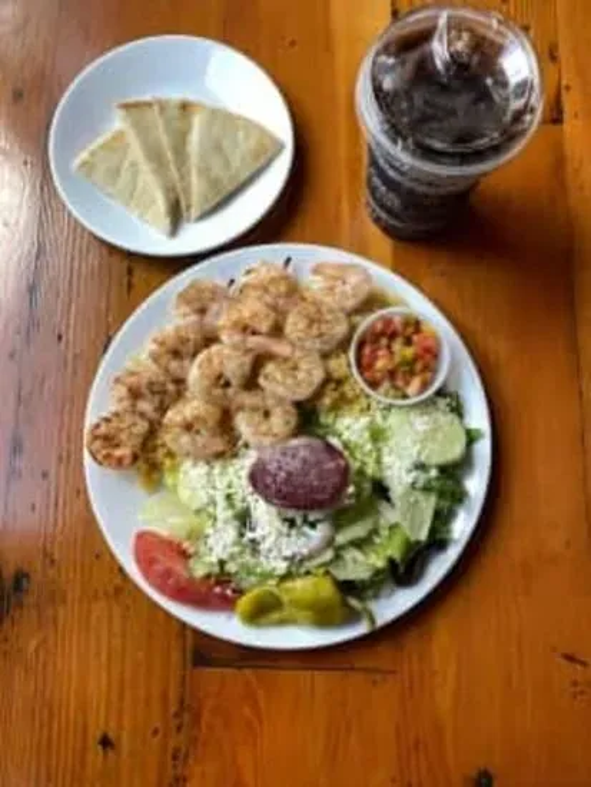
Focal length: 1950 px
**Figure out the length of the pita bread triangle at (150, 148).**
0.3 feet

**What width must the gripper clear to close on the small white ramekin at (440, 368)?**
0.2 feet

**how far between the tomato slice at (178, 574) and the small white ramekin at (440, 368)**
0.7 feet

